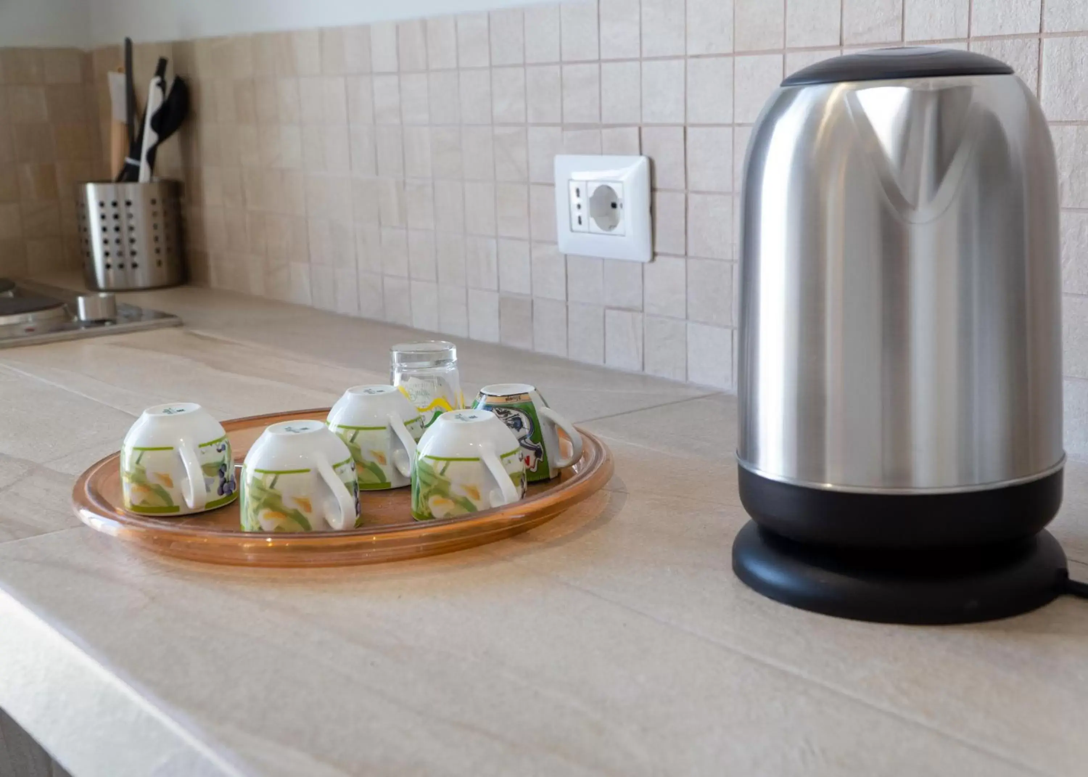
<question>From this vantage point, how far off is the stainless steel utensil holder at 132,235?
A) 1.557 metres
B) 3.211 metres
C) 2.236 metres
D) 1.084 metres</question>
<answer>C</answer>
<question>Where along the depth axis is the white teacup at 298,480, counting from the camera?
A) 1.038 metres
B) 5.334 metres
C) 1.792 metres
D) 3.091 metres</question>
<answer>A</answer>
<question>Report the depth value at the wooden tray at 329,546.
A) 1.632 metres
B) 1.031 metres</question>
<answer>B</answer>
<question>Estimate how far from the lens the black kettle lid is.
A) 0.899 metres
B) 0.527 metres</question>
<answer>A</answer>
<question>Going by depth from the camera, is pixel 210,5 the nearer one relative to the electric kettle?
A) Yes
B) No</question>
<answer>B</answer>
